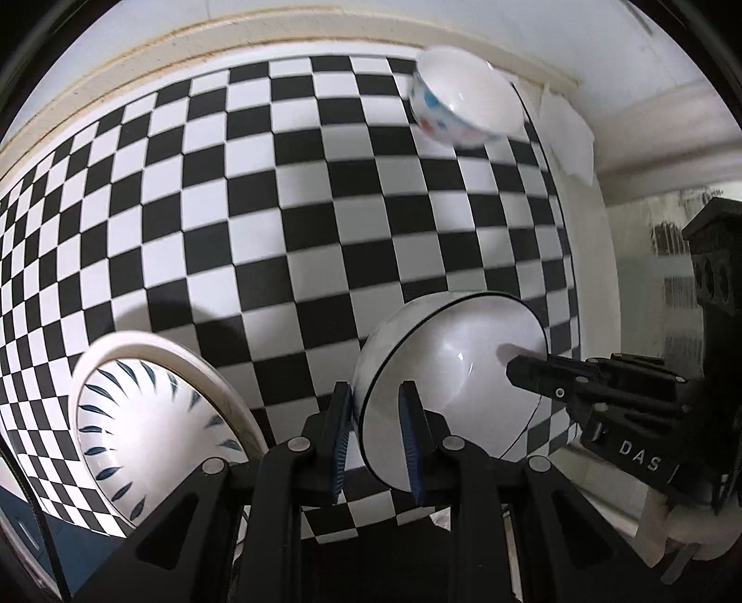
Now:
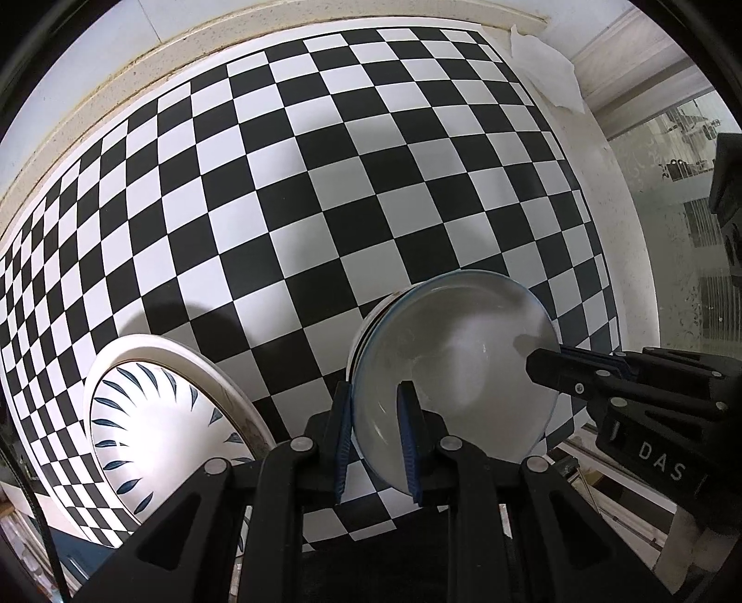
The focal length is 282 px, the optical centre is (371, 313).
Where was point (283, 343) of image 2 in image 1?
[284, 361]
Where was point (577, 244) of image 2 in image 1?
[557, 308]
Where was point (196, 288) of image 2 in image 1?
[205, 293]
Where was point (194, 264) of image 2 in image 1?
[206, 268]
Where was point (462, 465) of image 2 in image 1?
on the gripper
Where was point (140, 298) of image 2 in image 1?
[144, 290]
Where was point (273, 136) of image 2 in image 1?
[304, 155]
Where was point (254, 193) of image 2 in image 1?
[277, 209]
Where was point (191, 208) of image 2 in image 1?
[209, 211]
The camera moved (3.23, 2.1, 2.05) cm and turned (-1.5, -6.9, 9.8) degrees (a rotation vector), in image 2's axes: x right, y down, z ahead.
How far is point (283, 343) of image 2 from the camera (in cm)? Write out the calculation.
In image 1: (284, 361)
Lens distortion: small
Without the rotation = (284, 361) rotated by (1.5, 6.9, -9.8) degrees = (329, 363)
Disparity in x = 329 - 283 = 46 px
Pixels from centre = 329 - 371 = -42 px
Depth = (focal length * move right - pixels from centre * move ahead) / disparity = (282 * 3.23 - (-42) * 2.05) / 46 = (910.86 - (-86.1)) / 46 = 996.96 / 46 = 21.7 cm
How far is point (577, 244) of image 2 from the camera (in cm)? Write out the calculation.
In image 1: (557, 308)
Lens distortion: too large to triangulate
Estimated depth: about 26.4 cm
